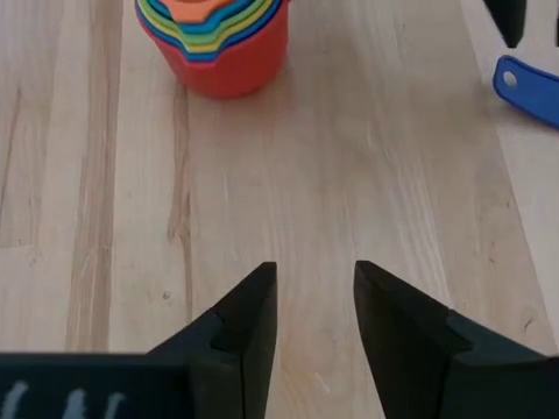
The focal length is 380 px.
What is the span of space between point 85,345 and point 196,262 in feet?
0.245

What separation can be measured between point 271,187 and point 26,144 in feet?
0.542

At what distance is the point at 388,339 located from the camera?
80 mm

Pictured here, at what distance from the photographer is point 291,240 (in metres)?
0.212

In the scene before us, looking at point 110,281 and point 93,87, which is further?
point 93,87

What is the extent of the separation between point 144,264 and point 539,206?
0.734 feet

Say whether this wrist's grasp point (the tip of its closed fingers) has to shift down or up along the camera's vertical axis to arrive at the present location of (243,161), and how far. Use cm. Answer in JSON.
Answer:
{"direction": "up", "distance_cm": 4.8}

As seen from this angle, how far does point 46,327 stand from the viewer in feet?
0.682

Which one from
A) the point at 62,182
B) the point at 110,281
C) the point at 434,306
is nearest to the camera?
the point at 434,306

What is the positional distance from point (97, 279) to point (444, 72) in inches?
9.62

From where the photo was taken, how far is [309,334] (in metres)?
0.197

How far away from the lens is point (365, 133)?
22.8 centimetres

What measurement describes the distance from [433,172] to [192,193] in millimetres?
142

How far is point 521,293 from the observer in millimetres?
195

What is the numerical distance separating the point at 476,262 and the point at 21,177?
0.907 feet

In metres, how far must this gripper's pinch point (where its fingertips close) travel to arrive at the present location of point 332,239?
0.103

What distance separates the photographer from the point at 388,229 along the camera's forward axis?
0.210m

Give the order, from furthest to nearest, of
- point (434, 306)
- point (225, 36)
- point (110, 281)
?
1. point (110, 281)
2. point (225, 36)
3. point (434, 306)

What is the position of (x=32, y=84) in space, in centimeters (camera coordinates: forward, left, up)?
(25.6, 17.1, 8.6)

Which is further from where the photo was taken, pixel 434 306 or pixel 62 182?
pixel 62 182

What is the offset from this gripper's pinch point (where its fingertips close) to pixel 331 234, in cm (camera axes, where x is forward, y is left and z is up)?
(10.2, -1.9, 0.5)

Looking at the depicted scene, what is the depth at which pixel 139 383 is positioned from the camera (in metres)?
0.035

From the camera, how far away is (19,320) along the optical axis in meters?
0.210

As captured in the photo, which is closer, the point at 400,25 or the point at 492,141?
the point at 492,141

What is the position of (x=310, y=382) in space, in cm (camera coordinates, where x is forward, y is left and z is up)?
(19.0, -1.6, -8.8)

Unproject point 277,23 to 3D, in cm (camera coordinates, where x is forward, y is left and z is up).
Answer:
(20.0, 0.1, 9.9)

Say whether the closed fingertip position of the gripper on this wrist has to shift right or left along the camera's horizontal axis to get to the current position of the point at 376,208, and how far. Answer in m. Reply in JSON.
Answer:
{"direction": "right", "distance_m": 0.045}
